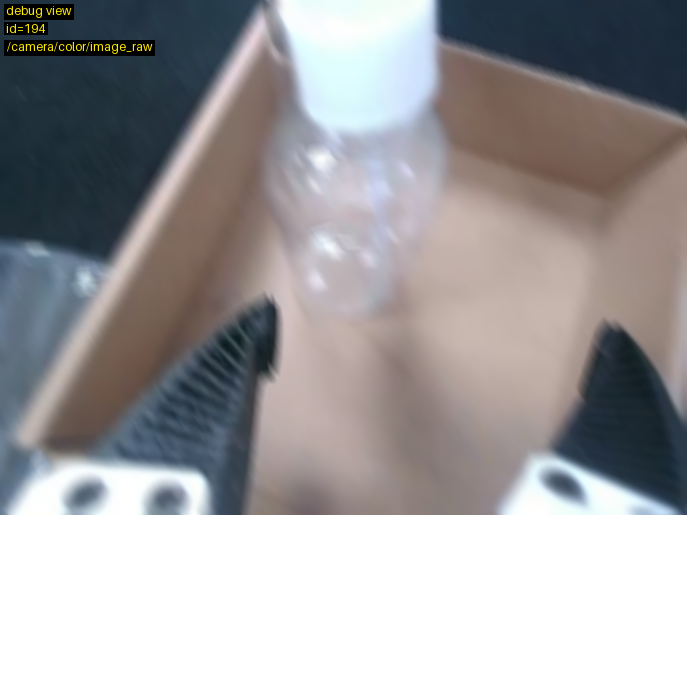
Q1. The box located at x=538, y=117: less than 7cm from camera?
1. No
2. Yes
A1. 1. No

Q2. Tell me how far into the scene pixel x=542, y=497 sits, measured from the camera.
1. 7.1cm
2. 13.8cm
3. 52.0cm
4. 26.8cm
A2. 1. 7.1cm

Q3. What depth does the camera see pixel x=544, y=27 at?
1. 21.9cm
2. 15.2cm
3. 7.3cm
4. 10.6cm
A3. 1. 21.9cm

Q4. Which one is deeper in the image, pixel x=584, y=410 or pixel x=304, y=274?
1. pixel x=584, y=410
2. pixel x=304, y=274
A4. 2. pixel x=304, y=274

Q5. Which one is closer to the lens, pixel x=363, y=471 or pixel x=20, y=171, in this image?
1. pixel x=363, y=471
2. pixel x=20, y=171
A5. 1. pixel x=363, y=471

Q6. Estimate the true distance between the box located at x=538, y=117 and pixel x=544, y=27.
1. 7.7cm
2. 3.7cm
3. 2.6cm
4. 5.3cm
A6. 1. 7.7cm

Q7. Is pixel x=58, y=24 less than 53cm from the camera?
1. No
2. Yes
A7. 2. Yes

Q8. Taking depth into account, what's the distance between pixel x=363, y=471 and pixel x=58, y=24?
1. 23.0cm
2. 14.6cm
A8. 1. 23.0cm

